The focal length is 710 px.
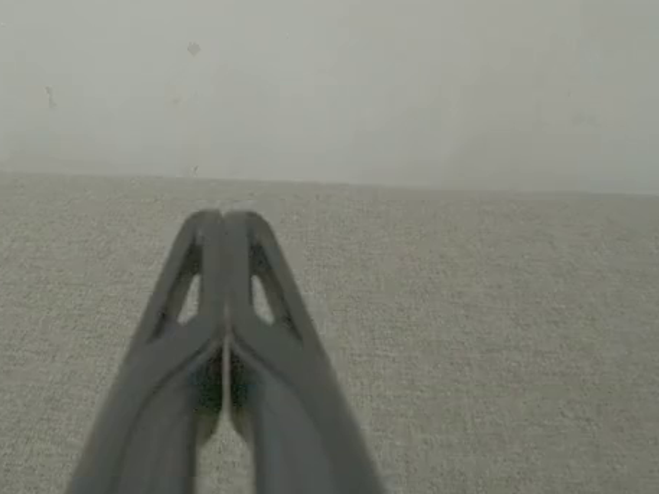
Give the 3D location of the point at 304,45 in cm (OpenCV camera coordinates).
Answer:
(-1.9, -15.5, 53.7)

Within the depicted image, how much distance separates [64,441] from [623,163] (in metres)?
0.491

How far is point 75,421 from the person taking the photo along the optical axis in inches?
9.73

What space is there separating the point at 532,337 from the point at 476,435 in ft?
0.224

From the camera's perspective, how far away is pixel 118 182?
16.74 inches

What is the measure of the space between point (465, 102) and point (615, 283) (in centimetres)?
23.8

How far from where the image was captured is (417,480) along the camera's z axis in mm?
248

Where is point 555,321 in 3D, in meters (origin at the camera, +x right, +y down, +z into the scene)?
(0.098, 0.032, 0.331)

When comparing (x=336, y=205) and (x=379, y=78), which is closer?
(x=336, y=205)

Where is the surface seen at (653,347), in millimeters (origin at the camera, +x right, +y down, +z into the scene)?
(136, 42, 323)

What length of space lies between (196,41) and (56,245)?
247mm

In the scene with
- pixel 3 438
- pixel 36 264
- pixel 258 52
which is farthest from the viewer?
pixel 258 52

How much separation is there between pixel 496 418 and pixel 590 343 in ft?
0.229

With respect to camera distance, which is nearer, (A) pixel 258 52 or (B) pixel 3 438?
(B) pixel 3 438

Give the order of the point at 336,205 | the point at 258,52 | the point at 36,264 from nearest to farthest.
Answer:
the point at 36,264 → the point at 336,205 → the point at 258,52

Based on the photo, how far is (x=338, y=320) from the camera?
1.030ft

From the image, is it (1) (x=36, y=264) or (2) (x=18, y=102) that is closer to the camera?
(1) (x=36, y=264)

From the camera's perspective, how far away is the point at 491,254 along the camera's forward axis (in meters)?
0.373

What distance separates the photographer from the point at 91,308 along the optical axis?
30.4 cm

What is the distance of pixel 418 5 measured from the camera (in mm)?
520

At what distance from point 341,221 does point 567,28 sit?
0.852ft

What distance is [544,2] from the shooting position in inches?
20.44

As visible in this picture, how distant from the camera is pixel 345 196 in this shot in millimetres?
422
